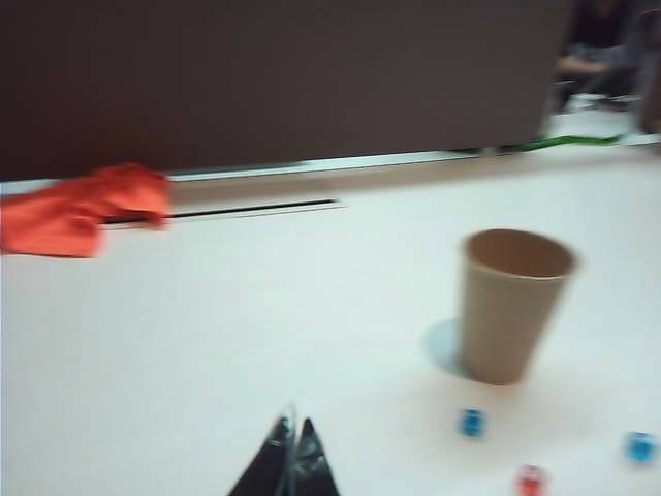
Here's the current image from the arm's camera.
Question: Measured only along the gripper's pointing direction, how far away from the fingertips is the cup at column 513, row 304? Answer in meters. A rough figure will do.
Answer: 0.18

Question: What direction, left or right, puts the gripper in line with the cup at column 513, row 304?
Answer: right

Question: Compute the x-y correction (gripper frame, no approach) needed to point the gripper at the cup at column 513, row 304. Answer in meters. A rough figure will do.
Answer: right 0.12, down 0.09

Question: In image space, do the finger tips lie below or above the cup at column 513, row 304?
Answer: below

